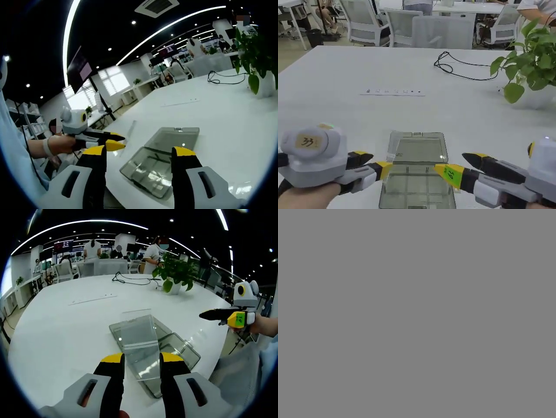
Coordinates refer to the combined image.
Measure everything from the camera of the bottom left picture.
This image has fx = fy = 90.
Relative to the camera, is the spot at pixel 77,248 nearer than the spot at pixel 207,297?
A. Yes
B. No
B
What is the Euclidean distance between the spot at pixel 101,281 and the smoky open plastic box @ 191,356?
A. 31.7 inches
B. 15.5 inches
A
Pick the nearer of the smoky open plastic box @ 191,356 and the spot at pixel 101,281.
A. the spot at pixel 101,281
B. the smoky open plastic box @ 191,356
B
